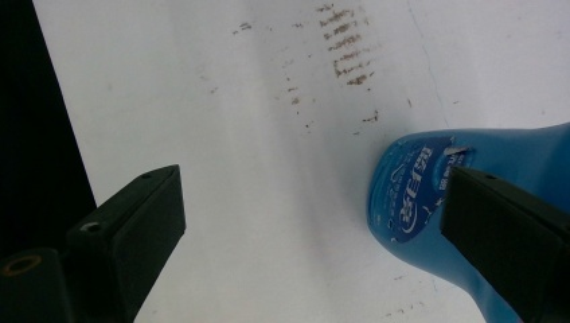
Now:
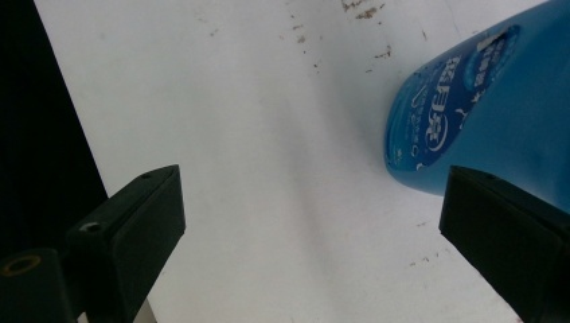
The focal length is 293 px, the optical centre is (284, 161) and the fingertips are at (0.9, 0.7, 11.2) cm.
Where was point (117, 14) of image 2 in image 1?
[125, 68]
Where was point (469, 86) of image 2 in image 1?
[435, 187]
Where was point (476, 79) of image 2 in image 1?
[441, 183]
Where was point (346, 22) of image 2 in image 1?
[337, 87]
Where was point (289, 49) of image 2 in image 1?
[283, 109]
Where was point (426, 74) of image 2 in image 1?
[406, 151]
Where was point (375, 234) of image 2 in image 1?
[355, 285]
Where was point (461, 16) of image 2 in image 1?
[444, 88]
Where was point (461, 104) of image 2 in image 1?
[427, 202]
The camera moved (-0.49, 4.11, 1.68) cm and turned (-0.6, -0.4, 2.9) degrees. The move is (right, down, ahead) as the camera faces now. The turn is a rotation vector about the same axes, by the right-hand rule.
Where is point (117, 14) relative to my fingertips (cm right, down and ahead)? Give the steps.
In image 1: (125, 68)
Lens distortion: small
With the camera's turn undone = (125, 68) rotated by (0.6, 0.4, -2.9) degrees = (123, 73)
Shift in y = 73 - 14 = 59 px
Pixels from centre = 73 - 161 = -88 px
Depth = (focal length * move down - pixels from centre * move ahead) / shift = (293 * 4.11 - (-88) * 1.68) / 59 = (1204.23 - (-147.84)) / 59 = 1352.07 / 59 = 22.9 cm
Right of the camera ~ -13.2 cm
Down from the camera ~ -11.6 cm
Offset = (right, down, depth) - fingertips = (-13.2, -11.6, 22.9) - (0.9, 0.7, 11.2) = (-14.1, -12.3, 11.7) cm
Between the fingers? no
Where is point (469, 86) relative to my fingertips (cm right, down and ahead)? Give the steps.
In image 1: (435, 187)
Lens distortion: small
With the camera's turn undone = (435, 187) rotated by (0.6, 0.4, -2.9) degrees = (439, 176)
Shift in y = 176 - 86 = 90 px
Pixels from centre = 176 - 161 = 15 px
Depth = (focal length * move down - pixels from centre * move ahead) / shift = (293 * 4.11 - 15 * 1.68) / 90 = (1204.23 - 25.2) / 90 = 1179.03 / 90 = 13.1 cm
Right of the camera = (x - centre x) * depth / focal length = (469 - 284) * 13.1 / 293 = 8.3 cm
Down from the camera = (y - centre y) * depth / focal length = (86 - 161) * 13.1 / 293 = -3.4 cm
Offset = (right, down, depth) - fingertips = (8.3, -3.4, 13.1) - (0.9, 0.7, 11.2) = (7.4, -4.1, 1.9) cm
Between the fingers? no
